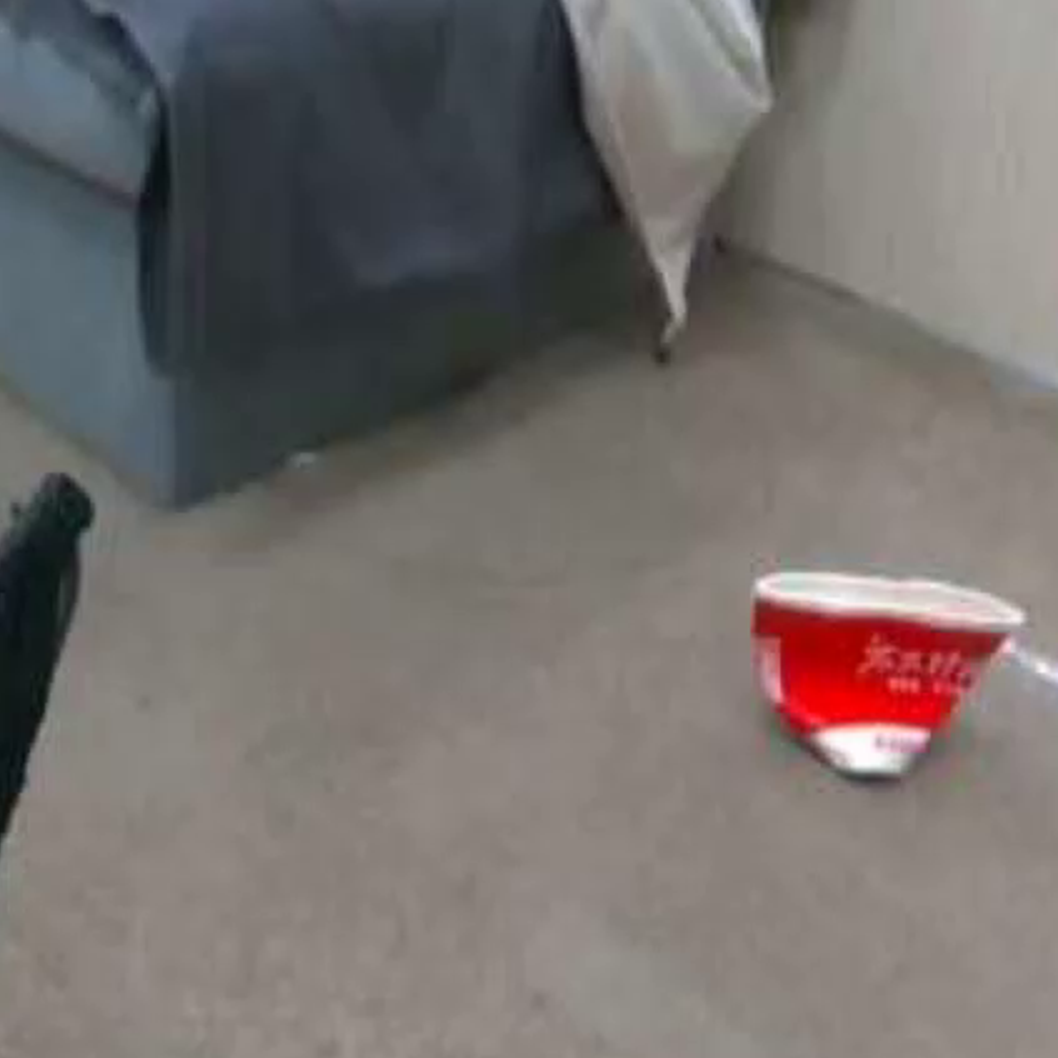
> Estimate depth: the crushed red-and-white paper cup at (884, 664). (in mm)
~718 millimetres.
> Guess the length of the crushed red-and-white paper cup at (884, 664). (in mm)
~132 millimetres.
